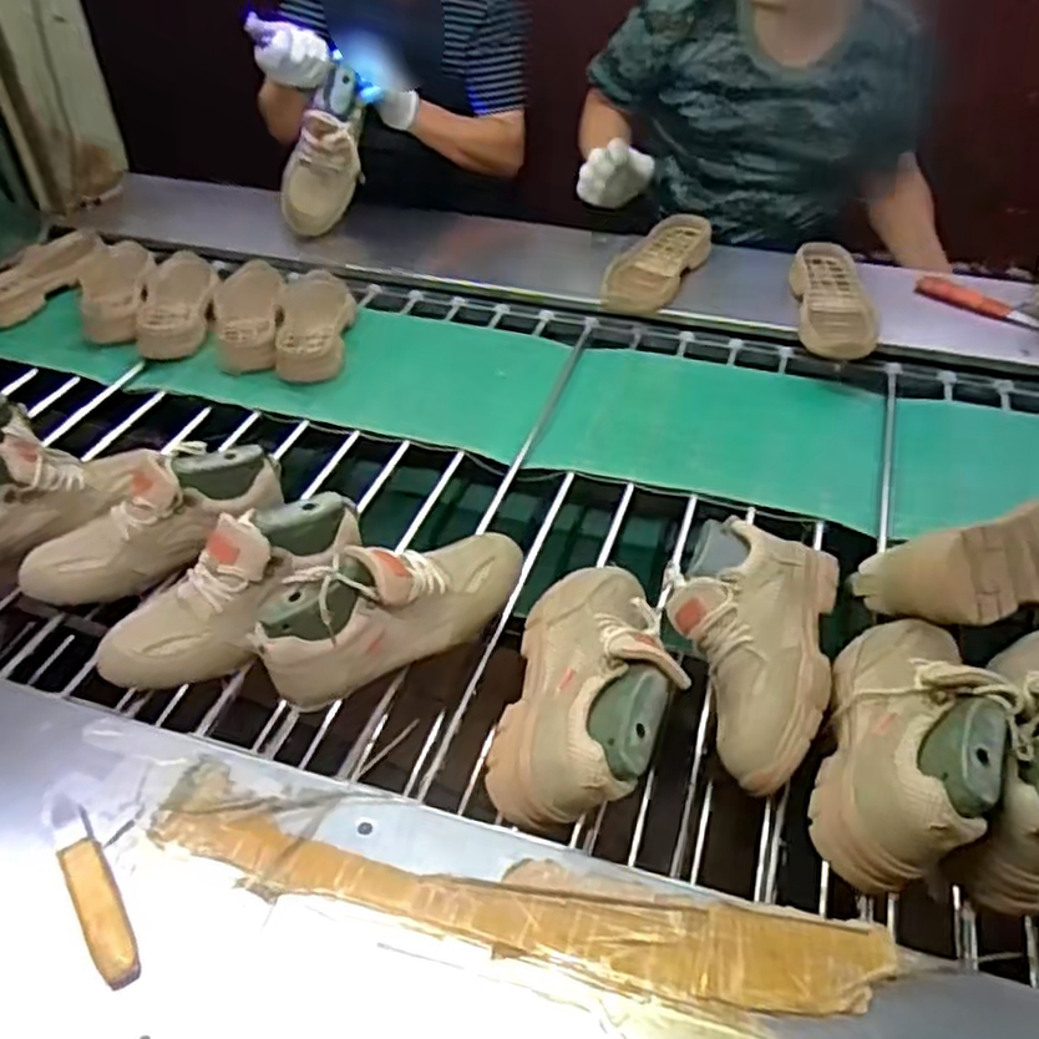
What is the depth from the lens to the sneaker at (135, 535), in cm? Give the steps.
Opposite edges: (31, 598), (263, 450)
Physical size across the view ~ 28.3 cm
Size in pixels = sqrt((263 - 31)**2 + (598 - 450)**2) = 275 px
Focal length ~ 870 px
Distance from the camera = focal length * physical size / size in pixels = 870 * 28.3 / 275 = 89.5 cm
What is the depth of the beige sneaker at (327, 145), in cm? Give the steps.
Opposite edges: (356, 72), (293, 234)
Physical size across the view ~ 28.8 cm
Size in pixels = sqrt((356 - 293)**2 + (234 - 72)**2) = 174 px
Distance from the camera = focal length * physical size / size in pixels = 870 * 28.8 / 174 = 144.0 cm
